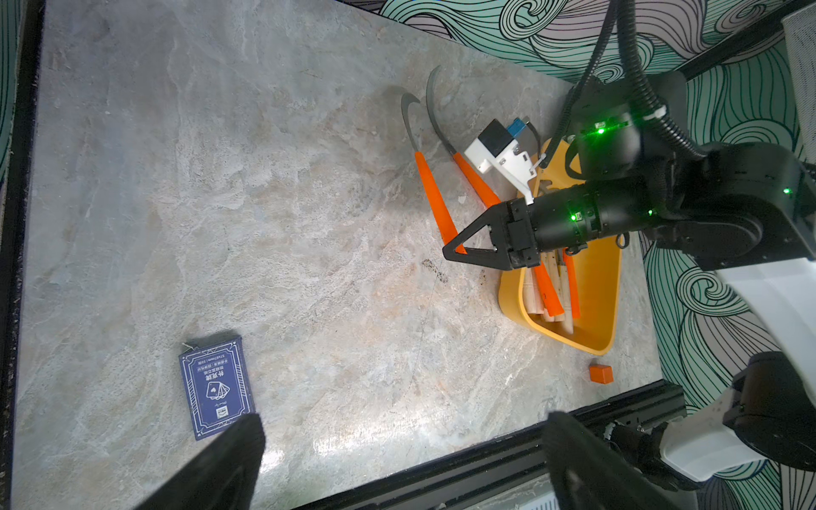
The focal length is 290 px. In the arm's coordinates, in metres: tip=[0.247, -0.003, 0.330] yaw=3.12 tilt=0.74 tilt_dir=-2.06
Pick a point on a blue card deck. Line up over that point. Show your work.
Blue card deck: at (213, 367)
Going straight down, the gripper lands at: (310, 340)
Gap right in the image ≈ -0.108 m
Gap up in the image ≈ -0.022 m
Image right, in the arm's axes = (cos(yaw), sin(yaw)) = (cos(3.12), sin(3.12)) = (-1.000, 0.022)
Image up, in the arm's axes = (-sin(yaw), cos(yaw)) = (-0.022, -1.000)
Move = gap right × image right + gap up × image up = -0.108 × (-1.000, 0.022) + (-0.022) × (-0.022, -1.000) = (0.108, 0.020) m
Goal = tip + move = (0.247, -0.003) + (0.108, 0.020) = (0.355, 0.017) m
Length of the move = √(0.108² + 0.020²) = 0.110 m
Already lined up (within 0.02 m)? 0.110 ≥ 0.02, so no
